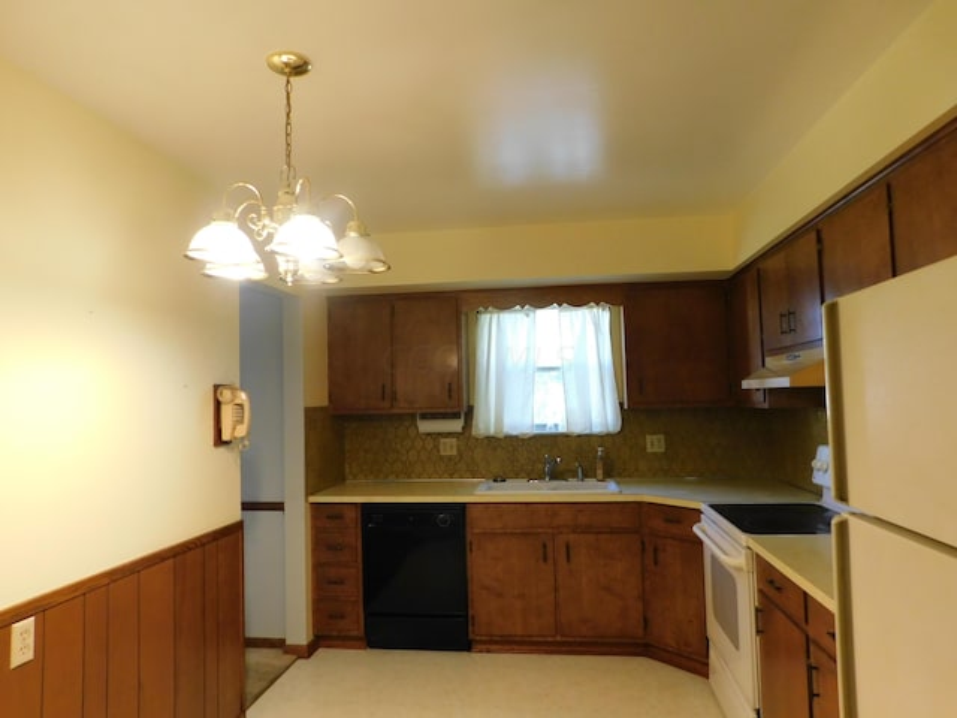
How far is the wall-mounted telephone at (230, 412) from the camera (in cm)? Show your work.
Edge pixels: (231, 384), (231, 444)
True span parallel to the image plane ≈ 26.9 cm
Apparent span = 444 − 384 = 60 px
Focal length ≈ 570 px
Depth = focal length × true span ÷ apparent span = 570 × 26.9 ÷ 60 = 255.6 cm
